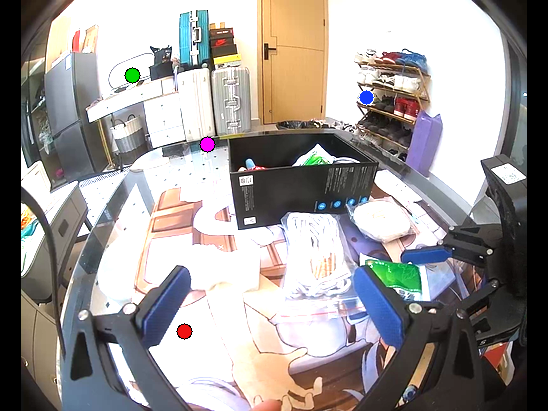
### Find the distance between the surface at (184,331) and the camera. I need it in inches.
~5 inches

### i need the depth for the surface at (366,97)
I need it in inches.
~54 inches

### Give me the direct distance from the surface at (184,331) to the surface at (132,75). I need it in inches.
~93 inches

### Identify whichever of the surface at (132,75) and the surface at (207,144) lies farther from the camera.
the surface at (132,75)

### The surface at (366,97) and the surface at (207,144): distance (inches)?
~62 inches

